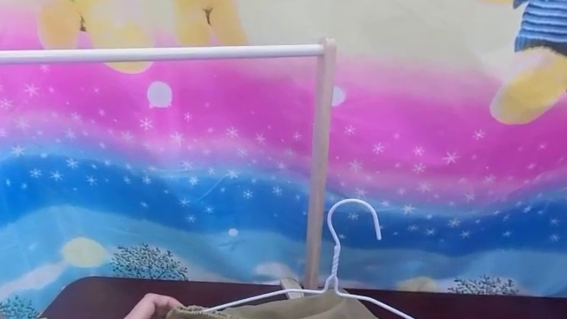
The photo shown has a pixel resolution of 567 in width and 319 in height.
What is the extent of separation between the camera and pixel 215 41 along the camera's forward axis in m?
0.578

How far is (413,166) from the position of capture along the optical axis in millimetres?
559

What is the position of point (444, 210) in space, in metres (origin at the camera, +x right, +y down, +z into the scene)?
(0.233, 0.082, 0.594)

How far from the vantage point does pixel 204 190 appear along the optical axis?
64.4 cm

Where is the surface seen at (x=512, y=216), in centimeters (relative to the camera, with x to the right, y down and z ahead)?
(36.7, 10.2, 65.8)

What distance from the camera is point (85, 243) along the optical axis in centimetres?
69.8

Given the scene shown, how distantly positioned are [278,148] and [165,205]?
0.207m

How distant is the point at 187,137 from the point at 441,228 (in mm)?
412

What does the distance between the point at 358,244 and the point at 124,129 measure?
0.401 meters

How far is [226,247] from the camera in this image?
0.682 meters

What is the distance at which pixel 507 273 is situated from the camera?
2.303 feet

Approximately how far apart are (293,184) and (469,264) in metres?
0.353

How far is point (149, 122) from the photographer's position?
0.580 m

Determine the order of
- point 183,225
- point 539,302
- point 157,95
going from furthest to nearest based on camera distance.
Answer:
point 539,302 > point 183,225 > point 157,95

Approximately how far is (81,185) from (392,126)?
49.0 cm

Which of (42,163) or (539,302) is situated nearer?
(42,163)

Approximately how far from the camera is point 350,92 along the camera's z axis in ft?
1.779

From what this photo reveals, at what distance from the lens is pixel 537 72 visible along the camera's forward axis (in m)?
0.496

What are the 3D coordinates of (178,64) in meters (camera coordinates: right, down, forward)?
(-0.147, -0.145, 0.599)

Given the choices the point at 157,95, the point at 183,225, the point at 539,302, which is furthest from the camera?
the point at 539,302

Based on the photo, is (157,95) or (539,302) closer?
(157,95)

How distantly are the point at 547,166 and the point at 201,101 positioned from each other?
1.645ft
